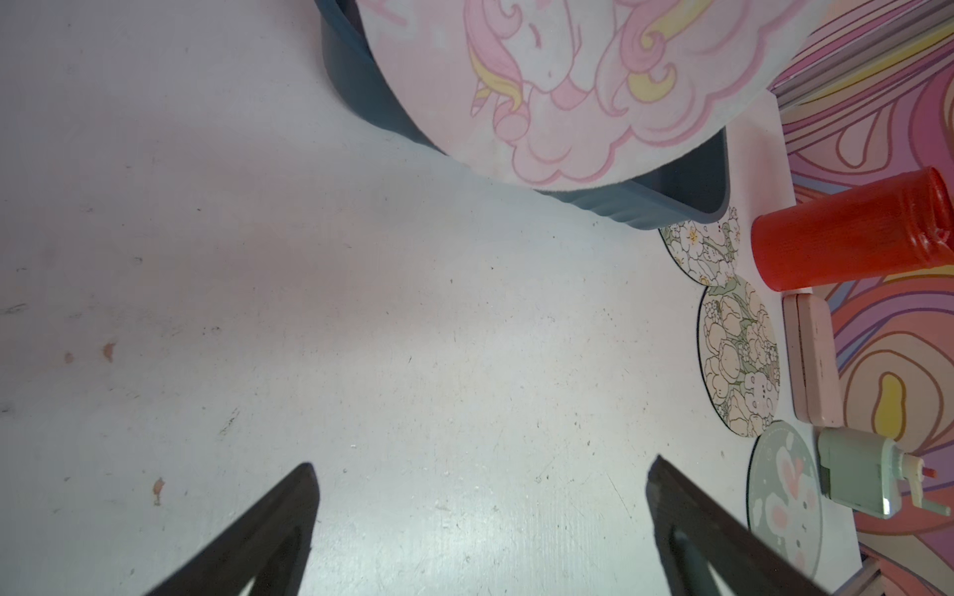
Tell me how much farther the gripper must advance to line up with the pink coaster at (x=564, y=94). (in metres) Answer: 0.108
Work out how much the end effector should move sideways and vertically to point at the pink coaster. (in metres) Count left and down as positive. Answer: (-0.038, -0.095)
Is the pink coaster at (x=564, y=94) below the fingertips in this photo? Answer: no
